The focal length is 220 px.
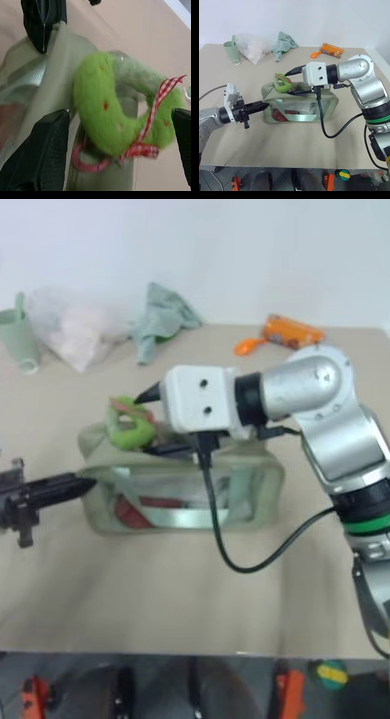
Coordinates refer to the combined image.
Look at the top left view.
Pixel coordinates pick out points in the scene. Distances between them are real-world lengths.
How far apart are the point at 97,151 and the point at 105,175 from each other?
0.053 feet

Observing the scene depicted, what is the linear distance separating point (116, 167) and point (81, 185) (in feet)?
0.073

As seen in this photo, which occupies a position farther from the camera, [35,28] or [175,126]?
[35,28]

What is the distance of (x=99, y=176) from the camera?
12.5 centimetres

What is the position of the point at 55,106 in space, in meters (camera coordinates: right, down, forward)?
(-0.021, 0.005, 0.115)

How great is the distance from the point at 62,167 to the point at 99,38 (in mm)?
337

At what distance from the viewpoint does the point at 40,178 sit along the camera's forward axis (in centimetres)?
6.2

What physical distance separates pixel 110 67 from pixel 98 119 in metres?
0.030

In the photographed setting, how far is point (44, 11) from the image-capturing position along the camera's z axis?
0.499 ft

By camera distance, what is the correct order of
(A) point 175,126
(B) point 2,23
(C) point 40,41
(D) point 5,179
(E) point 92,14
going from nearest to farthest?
(D) point 5,179
(A) point 175,126
(C) point 40,41
(B) point 2,23
(E) point 92,14

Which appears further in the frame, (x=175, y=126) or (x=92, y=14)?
(x=92, y=14)

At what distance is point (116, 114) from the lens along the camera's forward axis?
11.3cm

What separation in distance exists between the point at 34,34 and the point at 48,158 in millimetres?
109

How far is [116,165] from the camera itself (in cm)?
12.7

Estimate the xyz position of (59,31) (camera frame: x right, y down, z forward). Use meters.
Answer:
(-0.023, -0.040, 0.137)

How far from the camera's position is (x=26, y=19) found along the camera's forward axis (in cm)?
15.5

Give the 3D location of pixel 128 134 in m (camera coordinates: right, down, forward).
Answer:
(0.017, 0.020, 0.113)

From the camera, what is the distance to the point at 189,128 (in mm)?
85

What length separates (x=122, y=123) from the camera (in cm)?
11.3

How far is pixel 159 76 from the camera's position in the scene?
130 mm

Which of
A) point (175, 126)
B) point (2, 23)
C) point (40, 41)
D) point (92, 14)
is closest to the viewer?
point (175, 126)

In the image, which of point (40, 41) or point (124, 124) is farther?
point (40, 41)
